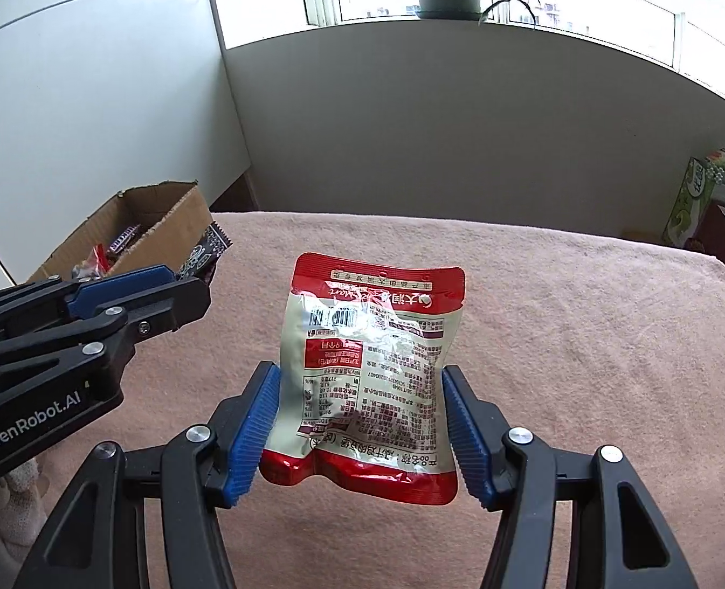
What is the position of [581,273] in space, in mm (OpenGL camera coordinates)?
(181, 16, -229)

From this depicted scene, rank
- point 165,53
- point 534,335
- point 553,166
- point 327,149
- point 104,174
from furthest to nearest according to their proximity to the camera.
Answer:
point 327,149 > point 553,166 > point 165,53 > point 104,174 > point 534,335

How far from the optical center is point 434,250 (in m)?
0.267

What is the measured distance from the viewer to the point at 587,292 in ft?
0.706

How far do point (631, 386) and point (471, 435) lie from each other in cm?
16.9

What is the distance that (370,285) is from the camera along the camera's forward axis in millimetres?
136

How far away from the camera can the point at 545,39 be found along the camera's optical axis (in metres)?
0.408

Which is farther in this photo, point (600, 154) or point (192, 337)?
point (600, 154)

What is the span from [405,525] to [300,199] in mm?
790

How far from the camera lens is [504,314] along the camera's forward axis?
0.701 ft

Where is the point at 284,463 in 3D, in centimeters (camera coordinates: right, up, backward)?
(-2.5, -5.5, -9.5)

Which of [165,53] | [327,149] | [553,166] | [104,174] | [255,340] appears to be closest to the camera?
[255,340]

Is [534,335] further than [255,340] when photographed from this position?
No

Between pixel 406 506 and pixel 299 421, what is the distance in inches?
3.17

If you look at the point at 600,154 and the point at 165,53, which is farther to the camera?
the point at 600,154

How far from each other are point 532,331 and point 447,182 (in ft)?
1.860

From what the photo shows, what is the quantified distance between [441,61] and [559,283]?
51.6 cm

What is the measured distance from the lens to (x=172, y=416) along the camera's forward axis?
182 millimetres

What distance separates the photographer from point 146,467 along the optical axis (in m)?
0.061

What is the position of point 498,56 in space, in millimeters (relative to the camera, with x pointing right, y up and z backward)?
(260, 444, -466)

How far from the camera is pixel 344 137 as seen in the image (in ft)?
2.191

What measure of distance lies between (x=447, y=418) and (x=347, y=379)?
1.43 inches

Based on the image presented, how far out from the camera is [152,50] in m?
0.378
